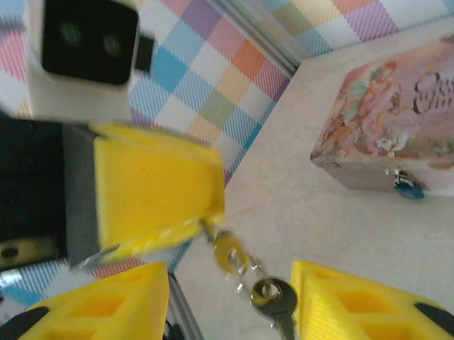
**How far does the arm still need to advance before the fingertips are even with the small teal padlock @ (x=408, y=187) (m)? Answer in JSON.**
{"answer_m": 0.216}

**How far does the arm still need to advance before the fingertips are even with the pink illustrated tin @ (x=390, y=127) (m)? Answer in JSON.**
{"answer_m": 0.254}

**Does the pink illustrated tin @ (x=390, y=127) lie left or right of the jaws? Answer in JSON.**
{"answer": "right"}

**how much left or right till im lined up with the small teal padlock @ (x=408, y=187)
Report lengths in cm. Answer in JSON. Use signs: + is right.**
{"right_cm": 21.4}

